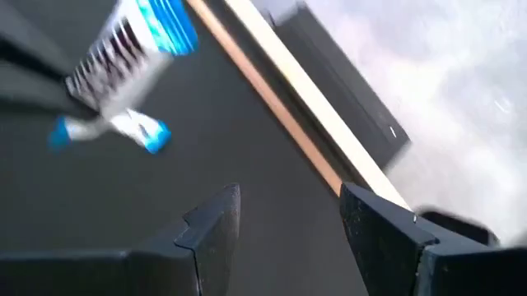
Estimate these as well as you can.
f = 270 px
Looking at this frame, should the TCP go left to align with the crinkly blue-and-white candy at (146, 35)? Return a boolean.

True

